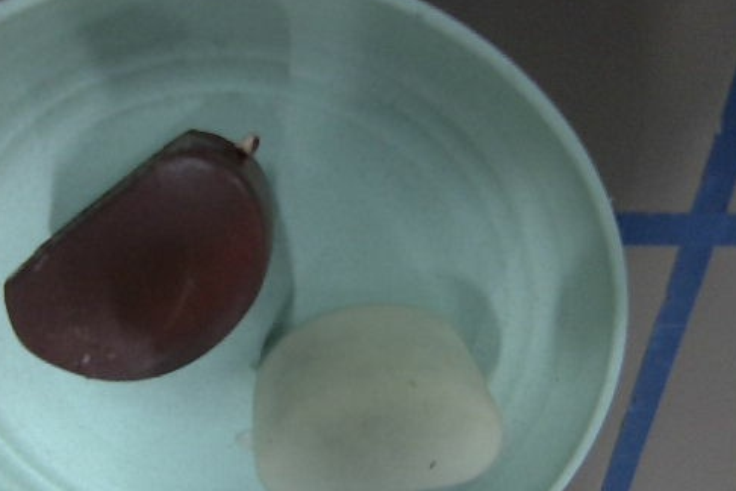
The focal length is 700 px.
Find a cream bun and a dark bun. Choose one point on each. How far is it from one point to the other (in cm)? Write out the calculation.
Cream bun: at (373, 406), depth ≈ 16.3 cm
Dark bun: at (146, 284), depth ≈ 14.5 cm
Offset across the image ≈ 5.6 cm
Depth offset = 16.3 - 14.5 = 1.8 cm
Straight-line distance = √(offset across the image² + depth offset²) = √(5.6² + 1.8²) = 5.9 cm
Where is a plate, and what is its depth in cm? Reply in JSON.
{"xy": [418, 129], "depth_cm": 16.8}
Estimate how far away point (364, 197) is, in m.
0.178
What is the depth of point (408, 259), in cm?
18.8
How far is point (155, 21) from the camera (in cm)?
14.6
